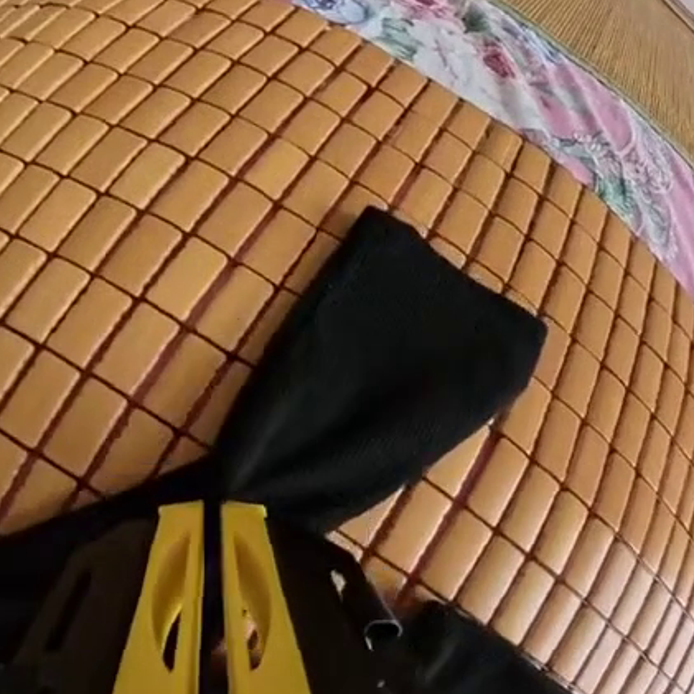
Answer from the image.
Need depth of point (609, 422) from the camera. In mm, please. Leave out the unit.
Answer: 253
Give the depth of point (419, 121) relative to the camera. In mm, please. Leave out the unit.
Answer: 286
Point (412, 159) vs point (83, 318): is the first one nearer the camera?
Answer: Nope
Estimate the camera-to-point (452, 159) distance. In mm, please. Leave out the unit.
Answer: 282
